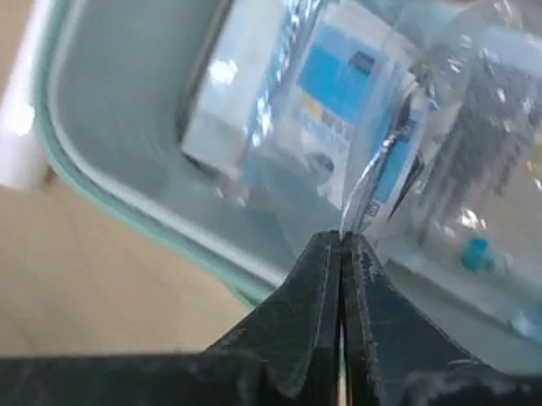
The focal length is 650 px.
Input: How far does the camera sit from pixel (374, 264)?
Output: 0.119 metres from the camera.
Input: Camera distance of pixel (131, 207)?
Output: About 0.203 metres.
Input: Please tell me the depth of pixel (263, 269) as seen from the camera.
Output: Approximately 0.181 metres.
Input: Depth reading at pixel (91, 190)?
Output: That's 0.206 metres.
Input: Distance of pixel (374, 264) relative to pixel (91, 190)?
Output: Approximately 0.115 metres.
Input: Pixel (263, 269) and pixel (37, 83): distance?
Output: It comes to 0.097 metres.
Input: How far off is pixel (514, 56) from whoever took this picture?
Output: Estimated at 0.201 metres.
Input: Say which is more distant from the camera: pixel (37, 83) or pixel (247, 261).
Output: That would be pixel (37, 83).
